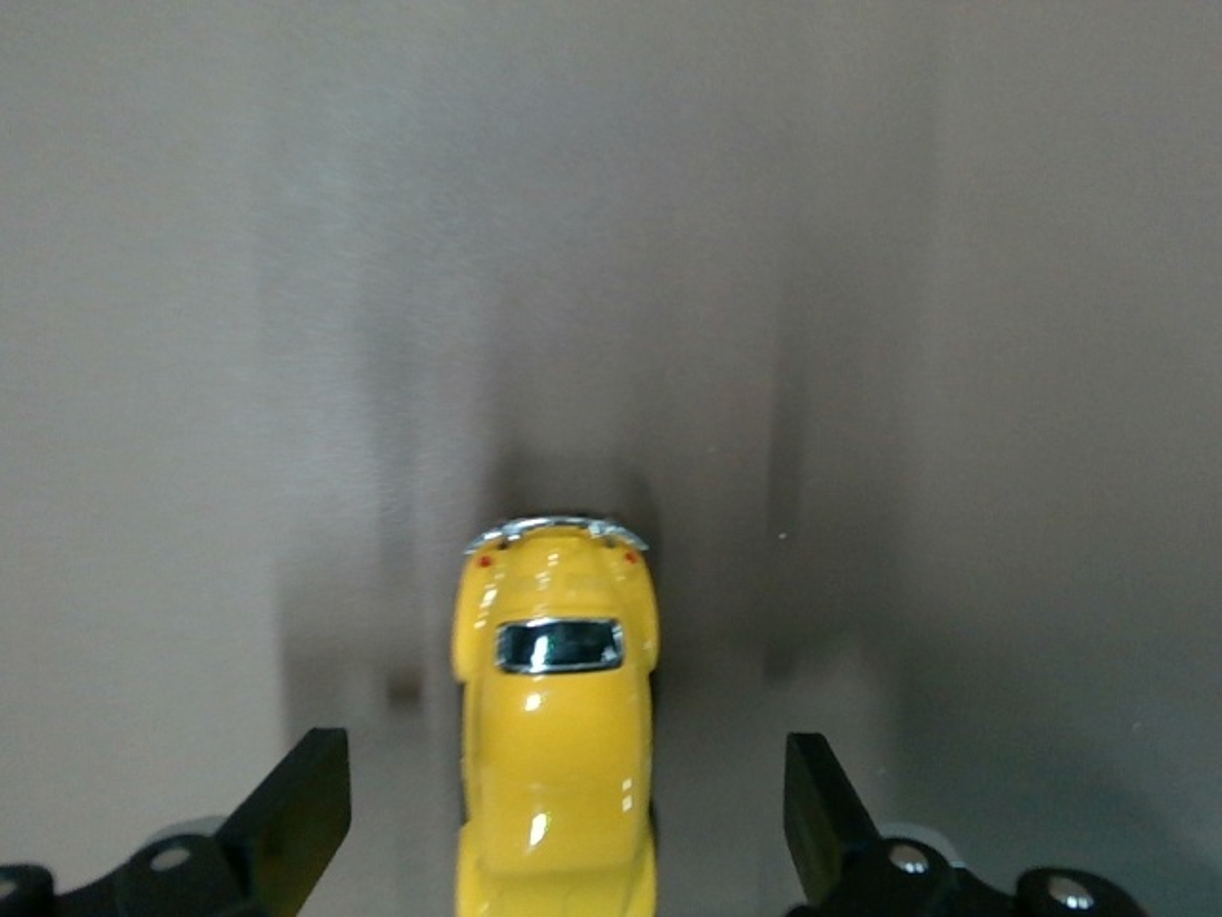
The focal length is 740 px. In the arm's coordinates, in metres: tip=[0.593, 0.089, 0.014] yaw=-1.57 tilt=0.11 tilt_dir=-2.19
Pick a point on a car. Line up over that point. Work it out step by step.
Car: at (554, 650)
Going straight down, the gripper lands at: (570, 746)
Error right in the picture ≈ -0.003 m
Error up in the picture ≈ 0.033 m
Picture right, in the arm's axes = (cos(yaw), sin(yaw)) = (cos(-1.57), sin(-1.57)) = (0.001, -1.000)
Picture up, in the arm's axes = (-sin(yaw), cos(yaw)) = (1.000, 0.001)
Move = error right · picture right + error up · picture up = -0.003 · (0.001, -1.000) + 0.033 · (1.000, 0.001) = (0.033, 0.003) m
Target = tip + move = (0.593, 0.089) + (0.033, 0.003) = (0.626, 0.092) m
Distance to move = √(0.033² + 0.003²) = 0.033 m
Lined up before moving (within 0.02 m)? 0.033 ≥ 0.02, so no
